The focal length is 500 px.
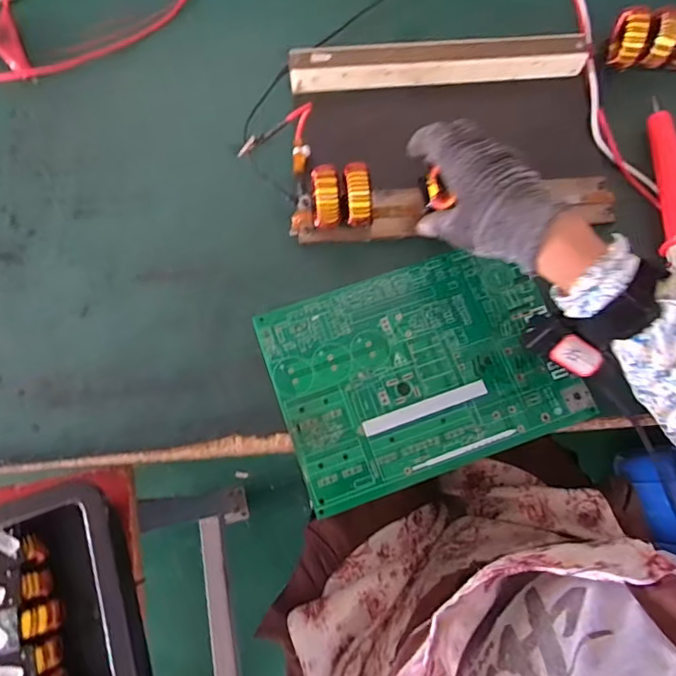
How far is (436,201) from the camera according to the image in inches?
16.74

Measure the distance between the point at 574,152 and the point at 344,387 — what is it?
0.350 m

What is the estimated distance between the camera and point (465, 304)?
1.500 ft

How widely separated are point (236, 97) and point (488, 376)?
1.213 feet

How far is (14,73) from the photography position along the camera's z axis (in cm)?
51.4

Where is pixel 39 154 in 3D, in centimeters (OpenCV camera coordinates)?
(-29.7, -18.2, 49.7)

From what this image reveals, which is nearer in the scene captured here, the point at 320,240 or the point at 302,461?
the point at 302,461

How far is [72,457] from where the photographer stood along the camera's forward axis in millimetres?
417

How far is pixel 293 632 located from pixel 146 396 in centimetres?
26.7

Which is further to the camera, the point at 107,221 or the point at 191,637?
the point at 191,637

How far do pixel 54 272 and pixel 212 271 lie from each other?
0.482ft

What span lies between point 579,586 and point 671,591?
4.3 centimetres

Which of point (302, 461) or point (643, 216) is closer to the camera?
point (302, 461)

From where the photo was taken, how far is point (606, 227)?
479 mm

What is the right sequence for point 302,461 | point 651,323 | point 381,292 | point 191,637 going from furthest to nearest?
1. point 191,637
2. point 381,292
3. point 302,461
4. point 651,323

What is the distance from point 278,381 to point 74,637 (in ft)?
0.887

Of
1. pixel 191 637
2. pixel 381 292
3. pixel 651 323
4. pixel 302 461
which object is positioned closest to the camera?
pixel 651 323

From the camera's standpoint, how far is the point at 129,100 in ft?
1.694

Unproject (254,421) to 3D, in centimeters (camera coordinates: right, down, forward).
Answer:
(-7.2, 7.2, 42.7)

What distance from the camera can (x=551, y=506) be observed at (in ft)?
1.637

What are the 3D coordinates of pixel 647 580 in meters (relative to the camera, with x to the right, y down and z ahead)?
(0.156, 0.122, 0.252)

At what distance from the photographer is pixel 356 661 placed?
45.3 centimetres

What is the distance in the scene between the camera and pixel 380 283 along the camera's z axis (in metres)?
0.462
